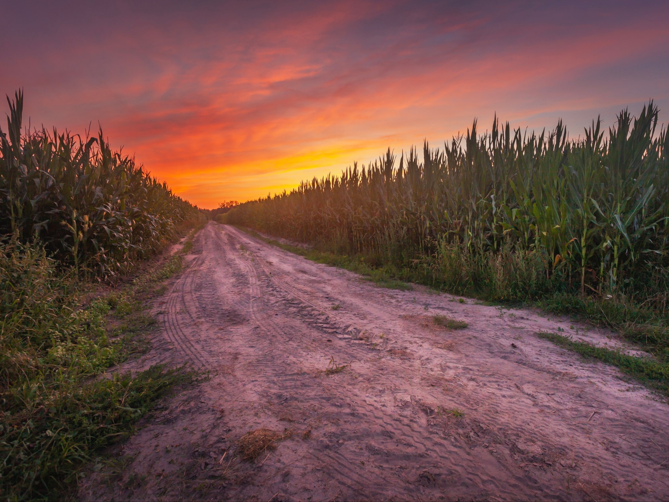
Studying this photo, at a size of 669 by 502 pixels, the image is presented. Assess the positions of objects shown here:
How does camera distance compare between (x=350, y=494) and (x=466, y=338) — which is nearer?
(x=350, y=494)

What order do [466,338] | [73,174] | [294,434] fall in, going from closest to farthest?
1. [294,434]
2. [466,338]
3. [73,174]

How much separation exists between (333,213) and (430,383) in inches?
487

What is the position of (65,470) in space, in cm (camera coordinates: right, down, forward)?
(-175, 143, 204)

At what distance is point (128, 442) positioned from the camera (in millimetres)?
2365

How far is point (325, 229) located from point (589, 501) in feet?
49.4

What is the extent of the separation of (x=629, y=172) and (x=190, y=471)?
7.23m

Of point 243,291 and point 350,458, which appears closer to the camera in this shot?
point 350,458

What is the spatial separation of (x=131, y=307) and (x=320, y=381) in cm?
443

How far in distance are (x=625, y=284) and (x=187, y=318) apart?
279 inches

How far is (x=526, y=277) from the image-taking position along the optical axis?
18.6 ft

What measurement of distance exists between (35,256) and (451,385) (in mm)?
5442

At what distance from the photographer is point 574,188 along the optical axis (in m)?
5.38

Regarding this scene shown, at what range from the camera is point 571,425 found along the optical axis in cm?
237

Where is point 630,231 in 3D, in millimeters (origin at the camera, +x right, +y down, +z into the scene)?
(4690, -312, 4992)

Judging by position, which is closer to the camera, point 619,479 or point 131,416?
point 619,479

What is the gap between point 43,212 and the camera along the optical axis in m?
5.64

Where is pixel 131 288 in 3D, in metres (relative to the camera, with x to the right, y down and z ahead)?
(-4.62, 0.86, 7.19)

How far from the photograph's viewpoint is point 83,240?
6.38 meters

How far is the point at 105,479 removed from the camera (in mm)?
2033

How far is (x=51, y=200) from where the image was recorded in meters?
5.96

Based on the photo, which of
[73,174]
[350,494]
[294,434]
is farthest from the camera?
[73,174]

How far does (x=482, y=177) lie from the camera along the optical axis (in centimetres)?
749
